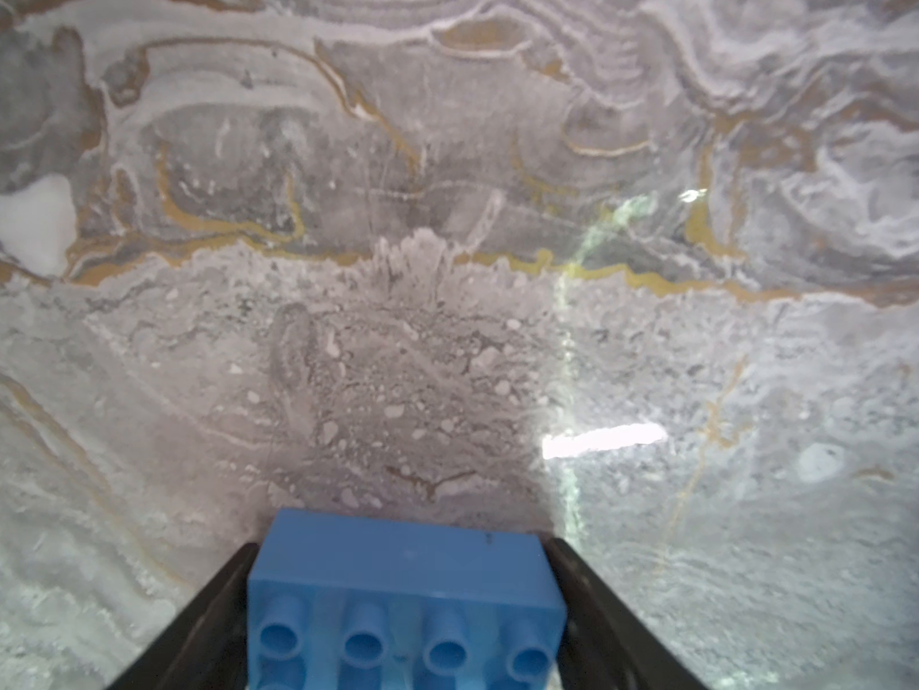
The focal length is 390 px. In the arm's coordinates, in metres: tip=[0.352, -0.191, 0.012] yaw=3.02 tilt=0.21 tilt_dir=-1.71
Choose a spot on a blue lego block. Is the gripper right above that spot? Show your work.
Blue lego block: at (383, 605)
Going straight down, the gripper lands at: (404, 558)
Gap right in the image ≈ -0.004 m
Gap up in the image ≈ 0.008 m, after correcting for the viewing angle (in raw pixels, the point is below the landing spot)
Image right, in the arm's axes = (cos(yaw), sin(yaw)) = (cos(3.02), sin(3.02)) = (-0.993, 0.121)
Image up, in the arm's axes = (-sin(yaw), cos(yaw)) = (-0.121, -0.993)
Move = gap right * image right + gap up * image up = -0.004 * (-0.993, 0.121) + 0.008 * (-0.121, -0.993) = (0.003, -0.008) m
New position = tip + move = (0.352, -0.191) + (0.003, -0.008) = (0.355, -0.199) m
Distance to move = sqrt(0.003^2 + (-0.008)^2) = 0.009 m
Lined up (within 0.02 m)? 0.009 < 0.02, so yes
